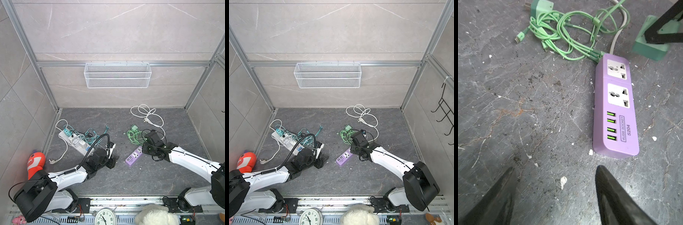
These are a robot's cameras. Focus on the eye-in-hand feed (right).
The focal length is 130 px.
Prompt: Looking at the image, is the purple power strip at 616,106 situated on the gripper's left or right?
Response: Right.

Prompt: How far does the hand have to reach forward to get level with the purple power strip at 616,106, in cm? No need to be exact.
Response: 10 cm.

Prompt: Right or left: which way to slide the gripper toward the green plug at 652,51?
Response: Right.

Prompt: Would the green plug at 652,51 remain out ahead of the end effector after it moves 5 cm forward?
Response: Yep.

